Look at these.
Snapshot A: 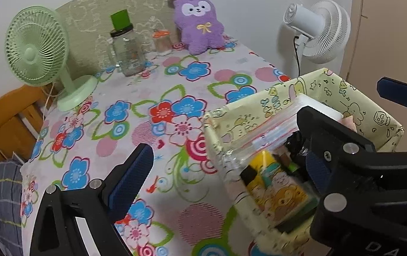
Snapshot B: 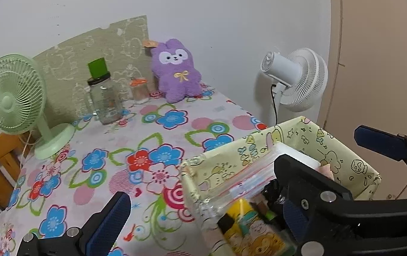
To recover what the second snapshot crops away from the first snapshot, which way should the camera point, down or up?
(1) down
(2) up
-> (1) down
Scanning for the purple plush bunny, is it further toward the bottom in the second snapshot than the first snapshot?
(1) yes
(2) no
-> (1) yes
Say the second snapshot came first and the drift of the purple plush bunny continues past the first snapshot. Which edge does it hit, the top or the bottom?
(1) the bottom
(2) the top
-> (2) the top
